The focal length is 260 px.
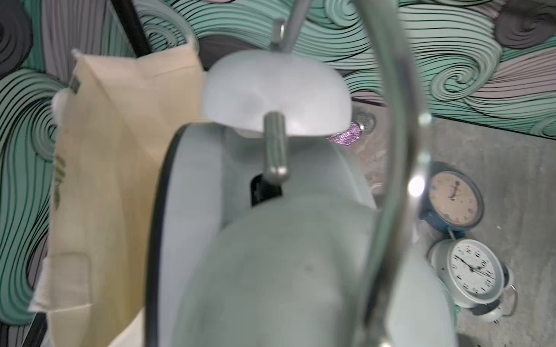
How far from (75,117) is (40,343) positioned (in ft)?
1.21

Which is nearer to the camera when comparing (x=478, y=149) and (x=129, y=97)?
(x=129, y=97)

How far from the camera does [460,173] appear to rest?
0.54 meters

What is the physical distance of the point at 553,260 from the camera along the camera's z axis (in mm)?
506

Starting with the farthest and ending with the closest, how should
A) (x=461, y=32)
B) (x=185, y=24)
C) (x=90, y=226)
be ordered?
1. (x=185, y=24)
2. (x=461, y=32)
3. (x=90, y=226)

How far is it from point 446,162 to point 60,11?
774 mm

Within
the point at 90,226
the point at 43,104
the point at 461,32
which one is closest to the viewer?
the point at 90,226

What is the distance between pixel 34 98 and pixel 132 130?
14.5 cm

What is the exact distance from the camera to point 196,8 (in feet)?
1.72

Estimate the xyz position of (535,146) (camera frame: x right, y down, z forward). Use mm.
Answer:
(653, -65, 621)

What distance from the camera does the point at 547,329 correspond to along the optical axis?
0.45 m

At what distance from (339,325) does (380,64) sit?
51 mm

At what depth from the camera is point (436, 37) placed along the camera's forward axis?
0.50m

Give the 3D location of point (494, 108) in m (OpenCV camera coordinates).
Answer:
(0.535, -0.150, 0.613)

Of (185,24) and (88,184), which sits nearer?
(88,184)

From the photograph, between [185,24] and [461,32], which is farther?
[185,24]

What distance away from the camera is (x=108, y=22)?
0.51 meters

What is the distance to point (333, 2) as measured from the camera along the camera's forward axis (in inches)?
18.70

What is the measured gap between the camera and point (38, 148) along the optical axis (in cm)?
40.5

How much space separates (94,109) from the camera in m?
0.29

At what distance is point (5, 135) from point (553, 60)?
3.089 ft

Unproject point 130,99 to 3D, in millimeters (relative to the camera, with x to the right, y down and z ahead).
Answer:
(-188, -88, 338)

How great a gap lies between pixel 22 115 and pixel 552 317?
943mm
